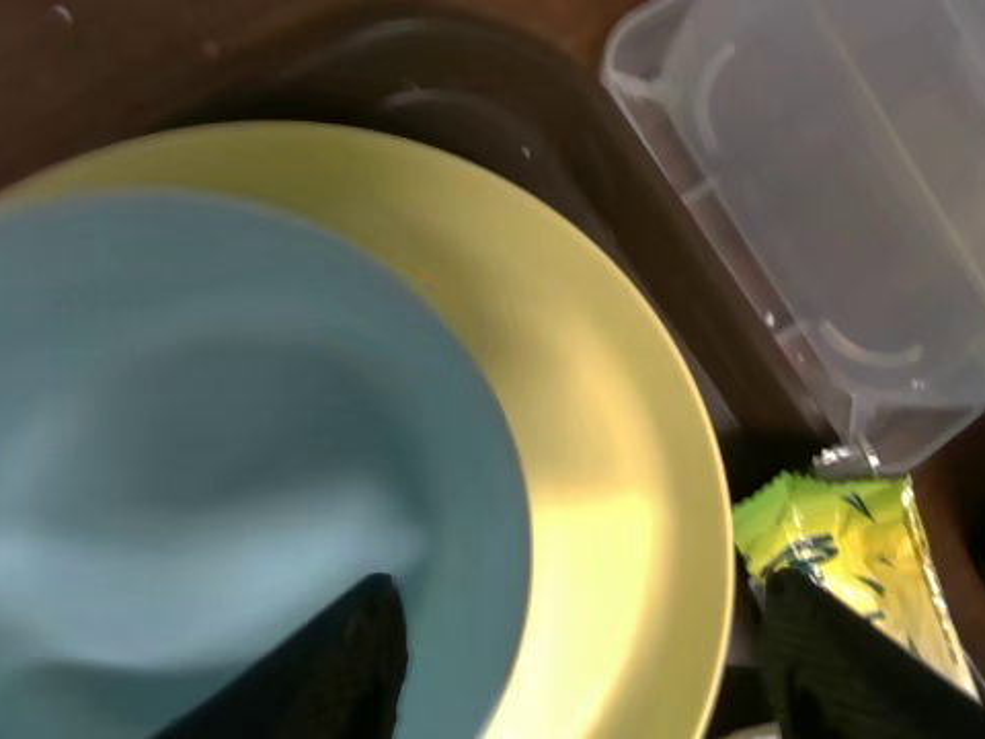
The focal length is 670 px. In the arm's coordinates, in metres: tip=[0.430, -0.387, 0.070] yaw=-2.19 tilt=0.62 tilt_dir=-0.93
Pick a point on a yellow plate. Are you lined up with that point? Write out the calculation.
Yellow plate: pixel (612, 512)
Spot straight below the gripper: (513, 550)
Error right in the image ≈ 0.024 m
Error up in the image ≈ 0.008 m
Image right, in the arm's axes = (cos(yaw), sin(yaw)) = (cos(-2.19), sin(-2.19)) = (-0.580, -0.814)
Image up, in the arm's axes = (-sin(yaw), cos(yaw)) = (0.814, -0.580)
Move = error right × image right + error up × image up = 0.024 × (-0.580, -0.814) + 0.008 × (0.814, -0.580) = (-0.007, -0.024) m
Target = tip + move = (0.430, -0.387) + (-0.007, -0.024) = (0.423, -0.411) m
Length of the move = √((-0.007)² + (-0.024)²) = 0.025 m
Lined up (within 0.02 m)? 0.025 ≥ 0.02, so no
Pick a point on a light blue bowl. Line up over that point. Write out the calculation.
Light blue bowl: pixel (183, 452)
Spot straight below the gripper: (513, 550)
Error right in the image ≈ -0.072 m
Error up in the image ≈ 0.021 m
Image right, in the arm's axes = (cos(yaw), sin(yaw)) = (cos(-2.19), sin(-2.19)) = (-0.580, -0.814)
Image up, in the arm's axes = (-sin(yaw), cos(yaw)) = (0.814, -0.580)
Move = error right × image right + error up × image up = -0.072 × (-0.580, -0.814) + 0.021 × (0.814, -0.580) = (0.059, 0.046) m
Target = tip + move = (0.430, -0.387) + (0.059, 0.046) = (0.489, -0.341) m
Length of the move = √(0.059² + 0.046²) = 0.075 m
Already lined up (within 0.02 m)? 0.075 ≥ 0.02, so no
